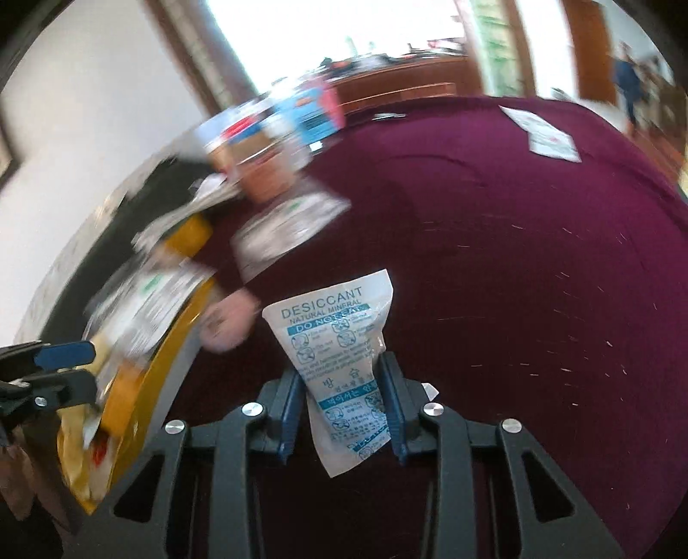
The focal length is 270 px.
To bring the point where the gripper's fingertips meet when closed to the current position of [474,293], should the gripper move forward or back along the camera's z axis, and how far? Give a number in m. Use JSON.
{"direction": "forward", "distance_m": 0.035}

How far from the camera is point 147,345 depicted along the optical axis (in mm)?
191

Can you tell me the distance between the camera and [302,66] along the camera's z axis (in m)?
1.048

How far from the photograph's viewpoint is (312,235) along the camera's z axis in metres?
0.273

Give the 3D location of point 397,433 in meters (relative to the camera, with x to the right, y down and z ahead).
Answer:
(0.017, 0.045, 0.073)

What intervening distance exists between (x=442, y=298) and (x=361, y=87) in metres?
1.145

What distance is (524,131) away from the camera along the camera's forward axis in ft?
0.942

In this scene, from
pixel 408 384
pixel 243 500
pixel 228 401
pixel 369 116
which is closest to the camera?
pixel 243 500

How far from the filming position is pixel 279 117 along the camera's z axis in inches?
15.68

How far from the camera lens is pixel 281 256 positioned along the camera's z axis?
10.61 inches

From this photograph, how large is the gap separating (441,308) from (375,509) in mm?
131

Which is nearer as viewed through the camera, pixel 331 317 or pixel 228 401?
pixel 331 317

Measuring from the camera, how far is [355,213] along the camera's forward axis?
10.78 inches

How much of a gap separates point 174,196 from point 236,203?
3.402ft

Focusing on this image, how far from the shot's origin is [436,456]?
6.1cm

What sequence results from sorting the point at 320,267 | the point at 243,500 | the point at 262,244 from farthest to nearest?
the point at 262,244
the point at 320,267
the point at 243,500

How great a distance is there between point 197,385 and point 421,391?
199mm

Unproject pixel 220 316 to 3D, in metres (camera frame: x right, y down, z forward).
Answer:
(-0.104, 0.023, 0.208)

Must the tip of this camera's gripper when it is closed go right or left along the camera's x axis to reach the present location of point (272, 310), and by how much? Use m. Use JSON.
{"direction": "left", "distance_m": 0.029}

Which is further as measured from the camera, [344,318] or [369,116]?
[369,116]

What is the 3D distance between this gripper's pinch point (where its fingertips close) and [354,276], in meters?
0.098

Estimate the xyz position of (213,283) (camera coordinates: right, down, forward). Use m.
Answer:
(-0.131, -0.006, 0.245)

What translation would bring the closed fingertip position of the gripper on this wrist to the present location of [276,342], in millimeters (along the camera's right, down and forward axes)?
(-52, 5, 70)

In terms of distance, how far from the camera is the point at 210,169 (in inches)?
51.86

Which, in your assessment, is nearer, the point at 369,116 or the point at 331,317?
the point at 331,317

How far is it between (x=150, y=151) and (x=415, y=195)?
5.497 feet

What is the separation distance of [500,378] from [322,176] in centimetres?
35.2
